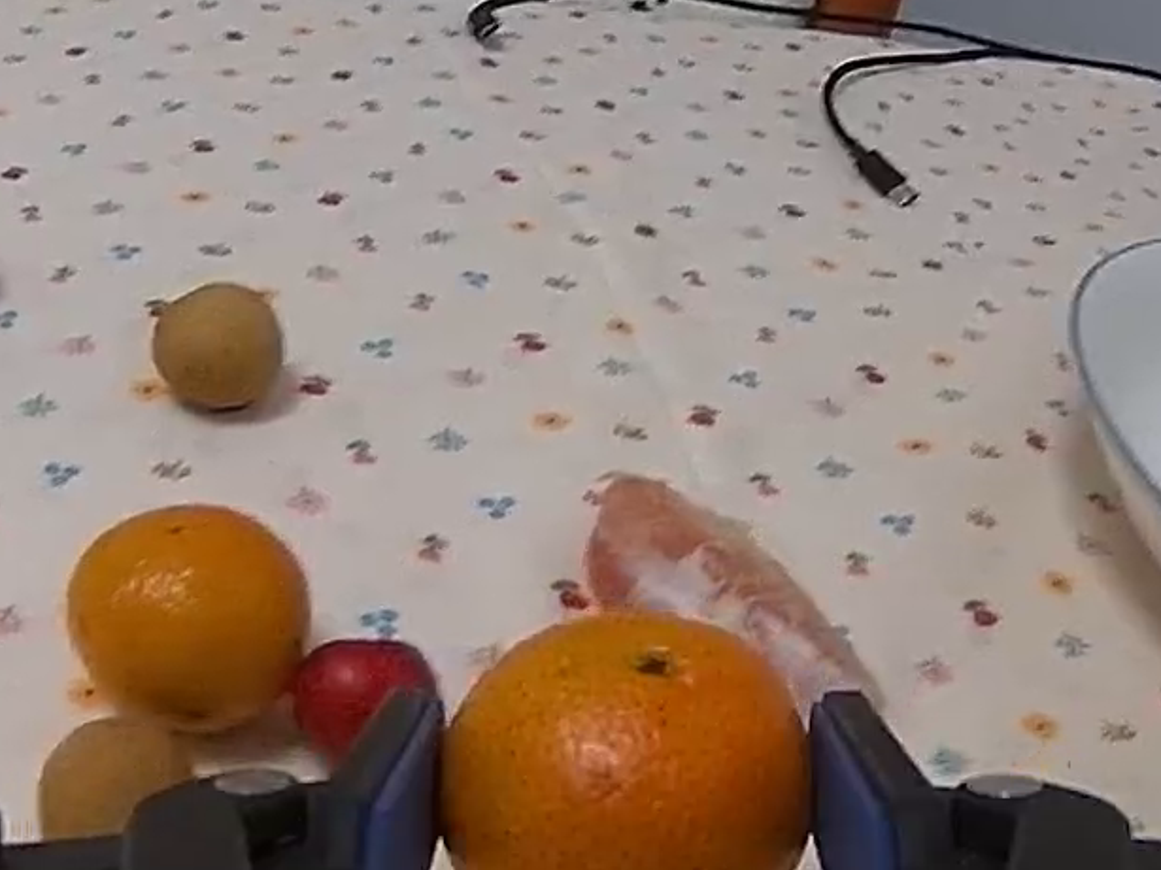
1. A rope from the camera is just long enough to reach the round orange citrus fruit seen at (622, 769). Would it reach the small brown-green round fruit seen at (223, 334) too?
no
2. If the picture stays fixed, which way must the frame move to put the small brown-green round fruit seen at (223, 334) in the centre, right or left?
left
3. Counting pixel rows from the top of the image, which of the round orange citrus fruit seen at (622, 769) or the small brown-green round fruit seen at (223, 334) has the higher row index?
the round orange citrus fruit
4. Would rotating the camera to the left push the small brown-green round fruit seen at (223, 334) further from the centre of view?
no
